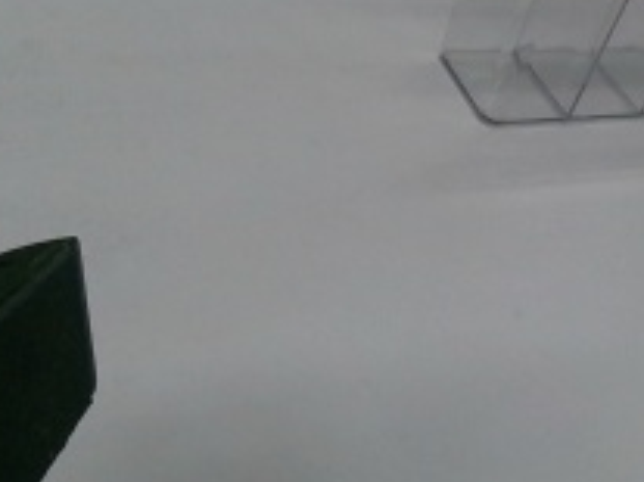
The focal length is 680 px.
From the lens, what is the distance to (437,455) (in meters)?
0.19

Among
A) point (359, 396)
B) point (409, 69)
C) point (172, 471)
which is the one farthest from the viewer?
point (409, 69)

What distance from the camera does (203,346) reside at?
20.4 centimetres

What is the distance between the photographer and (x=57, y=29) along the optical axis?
0.29 meters

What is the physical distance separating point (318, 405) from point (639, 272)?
0.13m

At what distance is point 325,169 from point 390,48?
0.298 ft

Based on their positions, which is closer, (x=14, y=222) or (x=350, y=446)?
(x=350, y=446)

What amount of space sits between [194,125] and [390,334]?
0.12 meters

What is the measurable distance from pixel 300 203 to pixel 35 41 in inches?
5.25

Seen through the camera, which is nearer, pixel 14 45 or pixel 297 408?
pixel 297 408

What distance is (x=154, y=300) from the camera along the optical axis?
8.37 inches

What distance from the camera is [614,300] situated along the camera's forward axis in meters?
0.23

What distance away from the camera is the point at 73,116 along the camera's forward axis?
0.848 ft

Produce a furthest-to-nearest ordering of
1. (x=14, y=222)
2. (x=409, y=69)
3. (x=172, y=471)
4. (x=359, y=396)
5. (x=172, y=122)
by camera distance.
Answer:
(x=409, y=69), (x=172, y=122), (x=14, y=222), (x=359, y=396), (x=172, y=471)

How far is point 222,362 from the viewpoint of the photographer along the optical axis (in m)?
0.20

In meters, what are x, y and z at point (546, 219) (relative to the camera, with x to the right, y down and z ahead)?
(0.087, -0.008, 0.255)

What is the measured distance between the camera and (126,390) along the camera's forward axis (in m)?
0.19

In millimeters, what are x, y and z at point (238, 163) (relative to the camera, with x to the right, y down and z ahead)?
(-31, -29, 256)

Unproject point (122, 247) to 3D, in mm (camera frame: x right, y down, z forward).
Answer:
(-65, 2, 224)

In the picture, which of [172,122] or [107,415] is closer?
[107,415]

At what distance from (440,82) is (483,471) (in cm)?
18.1

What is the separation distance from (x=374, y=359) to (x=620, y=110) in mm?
186

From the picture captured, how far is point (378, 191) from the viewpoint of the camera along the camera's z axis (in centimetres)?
25.5
